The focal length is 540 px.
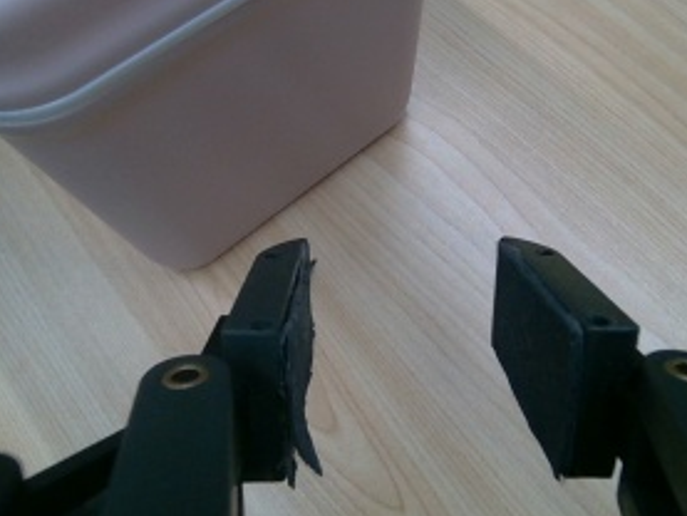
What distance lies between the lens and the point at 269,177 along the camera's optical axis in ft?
0.719

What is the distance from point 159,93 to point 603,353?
0.124 metres

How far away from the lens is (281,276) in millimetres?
92

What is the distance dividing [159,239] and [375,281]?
0.093 metres

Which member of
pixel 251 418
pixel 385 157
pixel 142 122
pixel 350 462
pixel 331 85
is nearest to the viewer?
pixel 251 418

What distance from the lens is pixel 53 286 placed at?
247 millimetres

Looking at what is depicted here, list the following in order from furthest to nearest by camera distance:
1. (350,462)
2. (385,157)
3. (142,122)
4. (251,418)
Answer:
1. (385,157)
2. (350,462)
3. (142,122)
4. (251,418)

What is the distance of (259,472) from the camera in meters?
0.076

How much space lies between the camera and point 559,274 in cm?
8.5

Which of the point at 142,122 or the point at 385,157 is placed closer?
the point at 142,122

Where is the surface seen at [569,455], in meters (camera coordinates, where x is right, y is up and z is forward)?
(0.032, -0.028, 0.075)

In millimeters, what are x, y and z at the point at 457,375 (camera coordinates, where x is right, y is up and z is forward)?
(48, -49, 227)

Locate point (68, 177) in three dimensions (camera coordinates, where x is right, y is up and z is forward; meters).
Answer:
(-0.079, 0.023, 0.157)

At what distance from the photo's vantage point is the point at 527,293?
8.7cm

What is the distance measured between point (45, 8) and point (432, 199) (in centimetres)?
17.8

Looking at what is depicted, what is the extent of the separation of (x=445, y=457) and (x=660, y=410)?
0.548ft

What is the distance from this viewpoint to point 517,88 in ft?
0.897

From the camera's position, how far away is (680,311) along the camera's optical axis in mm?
231

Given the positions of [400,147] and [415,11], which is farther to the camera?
[400,147]

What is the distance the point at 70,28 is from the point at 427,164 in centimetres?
17.5

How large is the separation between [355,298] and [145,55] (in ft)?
0.456

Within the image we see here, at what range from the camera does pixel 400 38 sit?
203 millimetres

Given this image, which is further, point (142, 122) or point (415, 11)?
point (415, 11)
